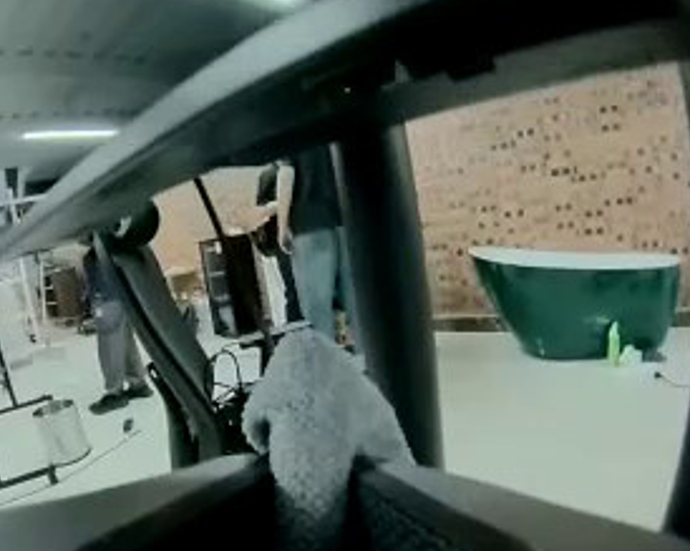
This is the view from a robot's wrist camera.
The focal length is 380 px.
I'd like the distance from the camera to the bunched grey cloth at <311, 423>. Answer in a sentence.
The distance from the camera to the bunched grey cloth at <311, 423> is 93 millimeters.
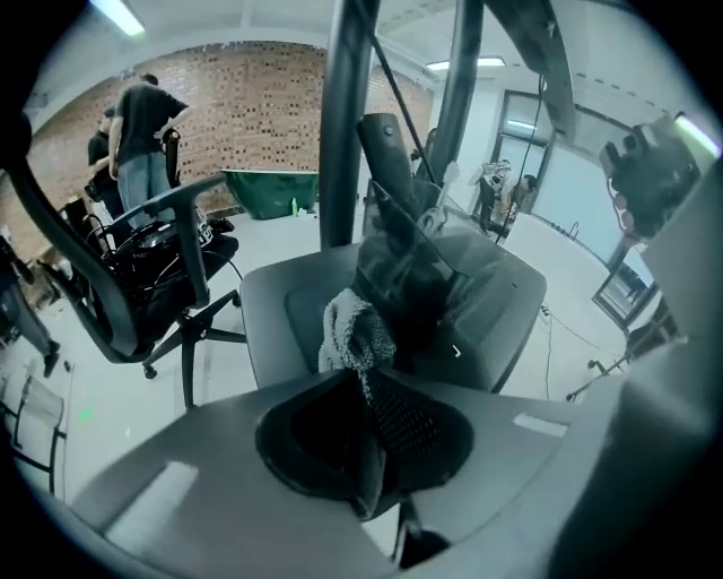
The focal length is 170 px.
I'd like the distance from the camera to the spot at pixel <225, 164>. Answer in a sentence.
The distance from the camera to the spot at pixel <225, 164> is 1591 millimeters.
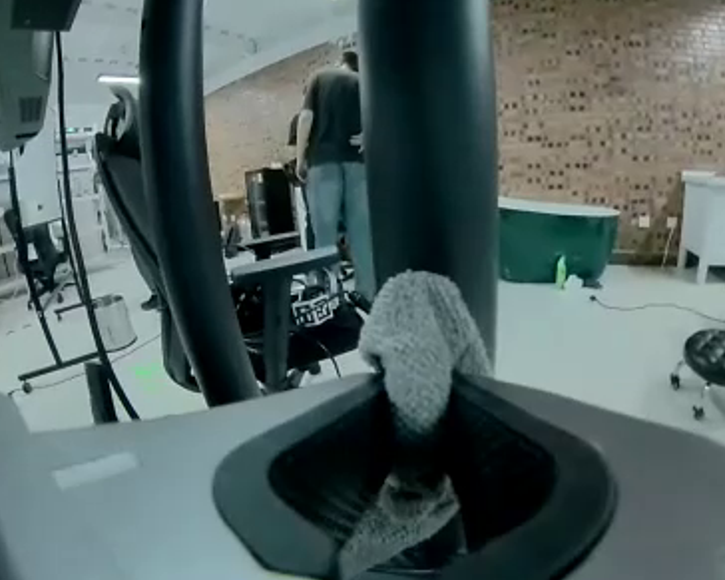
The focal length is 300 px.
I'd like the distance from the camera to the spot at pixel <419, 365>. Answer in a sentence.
The distance from the camera to the spot at pixel <419, 365> is 92 millimeters.
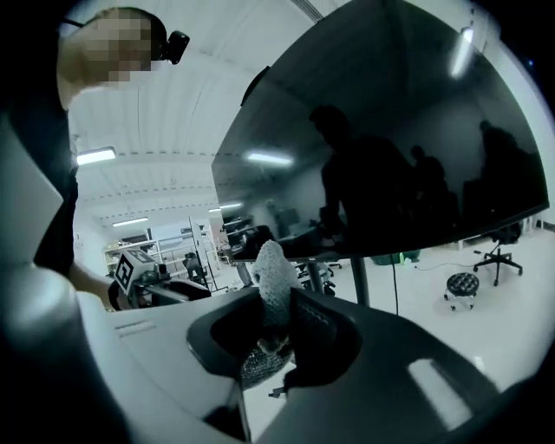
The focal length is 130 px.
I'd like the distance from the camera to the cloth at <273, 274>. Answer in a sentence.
The distance from the camera to the cloth at <273, 274> is 87 millimeters.
